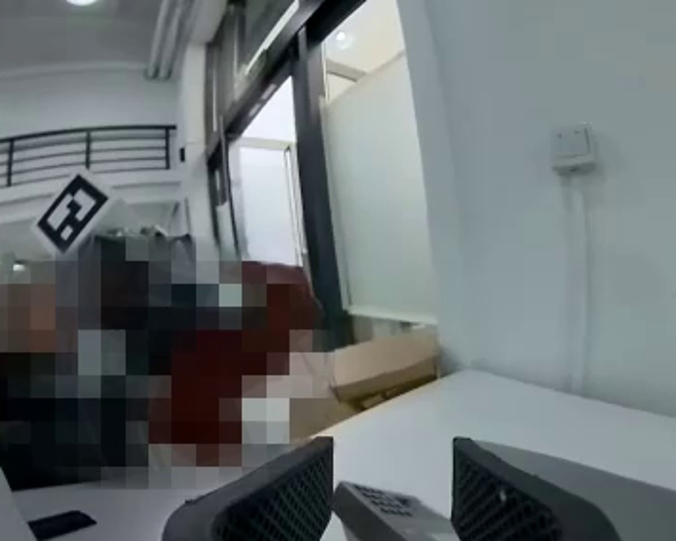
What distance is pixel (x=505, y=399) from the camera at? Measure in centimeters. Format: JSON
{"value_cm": 49.7}
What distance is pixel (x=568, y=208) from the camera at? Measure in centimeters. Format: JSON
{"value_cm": 46.4}
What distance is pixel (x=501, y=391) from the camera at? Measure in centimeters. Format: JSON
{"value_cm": 52.9}
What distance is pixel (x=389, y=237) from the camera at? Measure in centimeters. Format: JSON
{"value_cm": 129.9}
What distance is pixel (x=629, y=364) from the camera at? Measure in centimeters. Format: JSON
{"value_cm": 37.1}
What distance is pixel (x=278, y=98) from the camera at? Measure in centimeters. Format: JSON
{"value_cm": 222.4}
